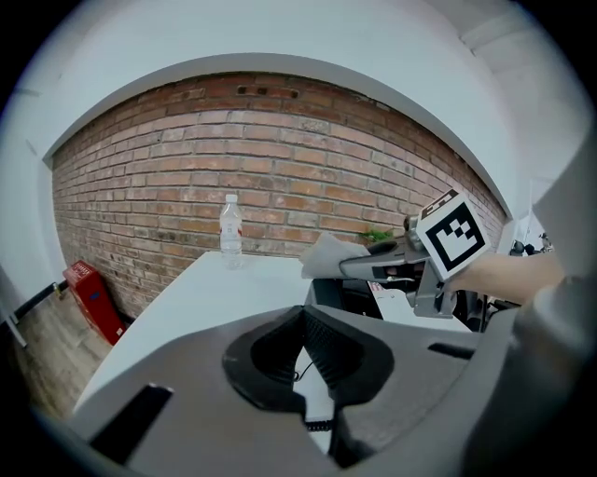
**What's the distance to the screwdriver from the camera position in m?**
I can't find the screwdriver in this picture.

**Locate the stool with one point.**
I don't see the stool anywhere in the frame.

**If I drew a straight line from the point at <330, 194> to the point at <210, 238>, how long would it be in m?**
The distance is about 0.493 m.

**Give the pixel coordinates of the cloth.**
<326, 256>

